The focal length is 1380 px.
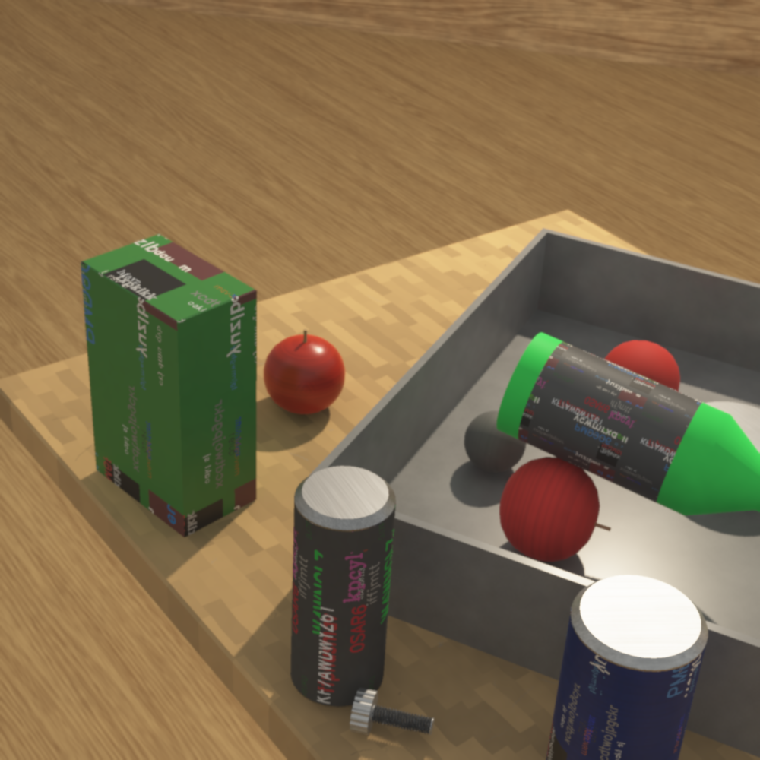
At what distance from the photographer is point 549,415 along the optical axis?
2.738ft

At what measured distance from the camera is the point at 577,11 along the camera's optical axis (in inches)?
149.86

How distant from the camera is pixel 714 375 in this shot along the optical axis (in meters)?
1.08

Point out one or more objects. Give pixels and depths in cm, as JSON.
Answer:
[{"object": "bolt", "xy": [379, 714], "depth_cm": 74.5}, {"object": "box", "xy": [172, 381], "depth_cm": 82.5}]

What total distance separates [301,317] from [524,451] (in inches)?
9.71

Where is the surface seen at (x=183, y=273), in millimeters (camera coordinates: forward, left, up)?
(846, 121, 65)

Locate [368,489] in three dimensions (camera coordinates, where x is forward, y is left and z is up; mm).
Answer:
(718, 6, -57)

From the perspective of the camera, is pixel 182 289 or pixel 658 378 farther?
pixel 658 378

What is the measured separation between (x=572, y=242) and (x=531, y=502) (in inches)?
12.99

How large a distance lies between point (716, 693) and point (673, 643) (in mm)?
116

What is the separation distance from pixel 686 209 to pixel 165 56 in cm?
149.8

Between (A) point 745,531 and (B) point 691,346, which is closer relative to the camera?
(A) point 745,531

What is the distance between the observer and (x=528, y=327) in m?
1.13

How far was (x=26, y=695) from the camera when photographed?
1744mm

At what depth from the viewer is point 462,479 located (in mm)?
948

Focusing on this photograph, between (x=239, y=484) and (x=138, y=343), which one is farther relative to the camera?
(x=239, y=484)

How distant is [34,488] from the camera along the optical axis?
2101 mm

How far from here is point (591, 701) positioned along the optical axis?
26.07 inches
